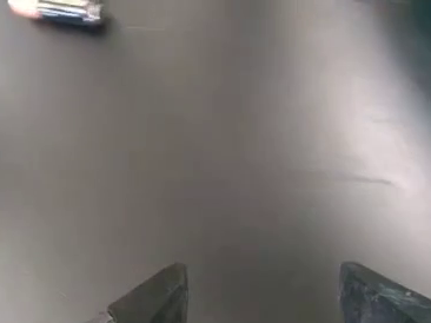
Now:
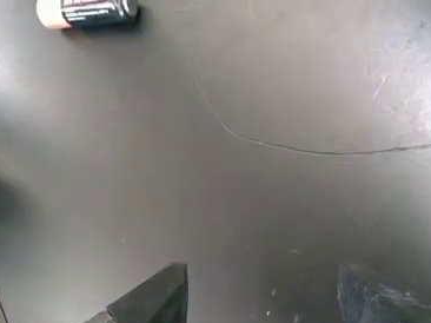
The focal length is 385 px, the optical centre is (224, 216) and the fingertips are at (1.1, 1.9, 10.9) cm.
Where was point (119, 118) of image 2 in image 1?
[74, 107]
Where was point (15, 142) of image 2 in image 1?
out of view
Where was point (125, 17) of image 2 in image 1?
[94, 22]
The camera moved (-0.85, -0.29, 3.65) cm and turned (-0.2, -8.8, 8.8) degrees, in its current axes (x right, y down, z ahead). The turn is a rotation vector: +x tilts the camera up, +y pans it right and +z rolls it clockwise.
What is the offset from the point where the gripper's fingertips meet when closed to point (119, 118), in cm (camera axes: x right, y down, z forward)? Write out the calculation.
In image 1: (74, 107)
Lens distortion: small
Corrected for the turn = (74, 107) rotated by (0.2, 8.8, -8.8) degrees = (124, 130)
Disparity in y = 130 - 118 = 12 px
Pixels from centre = 130 - 216 = -86 px
Depth = (focal length · move down - pixels from centre · move ahead) / disparity = (385 · (-0.29) - (-86) · 3.65) / 12 = (-111.65 - (-313.9)) / 12 = 202.25 / 12 = 16.9 cm
Right of the camera = (x - centre x) · depth / focal length = (119 - 224) · 16.9 / 385 = -4.6 cm
Down from the camera = (y - centre y) · depth / focal length = (118 - 216) · 16.9 / 385 = -4.3 cm
Offset = (right, down, depth) - fingertips = (-4.6, -4.3, 16.9) - (1.1, 1.9, 10.9) = (-5.7, -6.2, 6.0) cm
Between the fingers? no
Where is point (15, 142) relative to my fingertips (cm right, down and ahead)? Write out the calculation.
In image 1: out of view, so can't triangulate
Depth by eye ≈ 19.7 cm
Right of the camera = (x - centre x) · depth / focal length = (15 - 224) · 19.7 / 385 = -10.7 cm
Down from the camera = (y - centre y) · depth / focal length = (142 - 216) · 19.7 / 385 = -3.8 cm
Offset = (right, down, depth) - fingertips = (-10.7, -3.8, 19.7) - (1.1, 1.9, 10.9) = (-11.8, -5.7, 8.8) cm
Between the fingers? no
